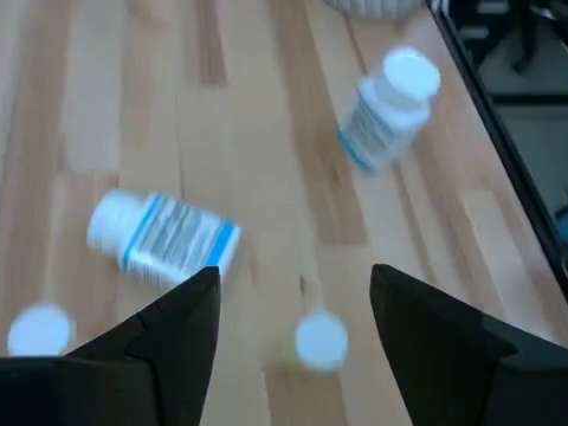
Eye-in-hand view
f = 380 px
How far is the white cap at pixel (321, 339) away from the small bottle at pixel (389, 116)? 6.1 in.
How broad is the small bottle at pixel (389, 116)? 2.0 in.
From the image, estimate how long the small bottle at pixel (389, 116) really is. 3.4 in.
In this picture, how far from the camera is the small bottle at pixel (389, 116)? 10.1 in.
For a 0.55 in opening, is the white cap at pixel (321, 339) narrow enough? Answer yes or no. No.
